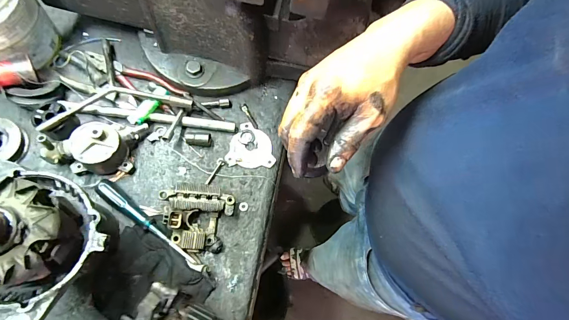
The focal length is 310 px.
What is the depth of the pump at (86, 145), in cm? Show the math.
Endpoints: (38, 135), (142, 139)
Real size ≈ 16.2 cm
Size in pixels = √((142 − 38)² + (139 − 135)²) = 104 px
Depth = focal length × real size / size in pixels = 310 × 16.2 / 104 = 48.3 cm
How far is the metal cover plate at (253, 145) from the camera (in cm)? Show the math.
Endpoints: (224, 159), (276, 159)
Real size ≈ 9.1 cm
Size in pixels = 276 − 224 = 52 px
Depth = focal length × real size / size in pixels = 310 × 9.1 / 52 = 54.2 cm
